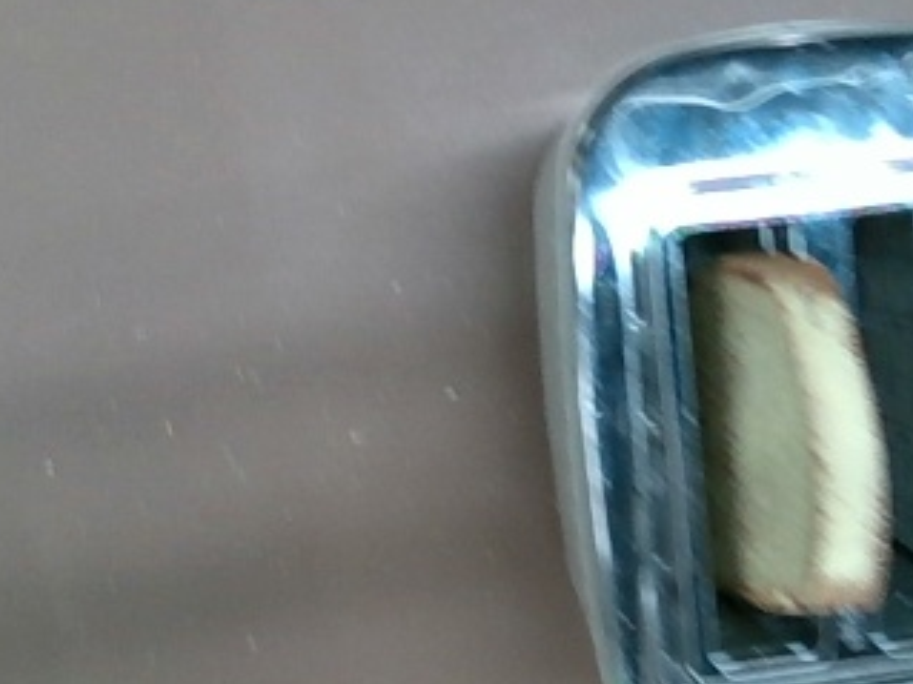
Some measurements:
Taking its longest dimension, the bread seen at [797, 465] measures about 107 mm.
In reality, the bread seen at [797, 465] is 54 mm wide.
